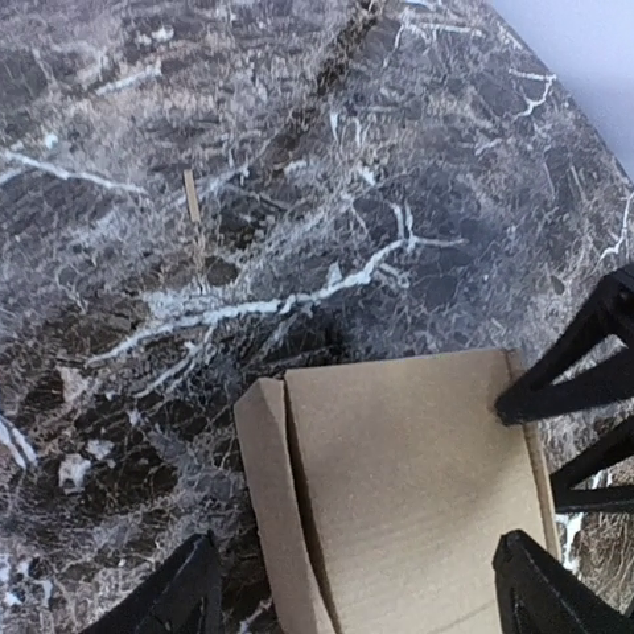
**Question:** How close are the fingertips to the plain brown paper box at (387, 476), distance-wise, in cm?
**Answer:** I estimate 5.2 cm.

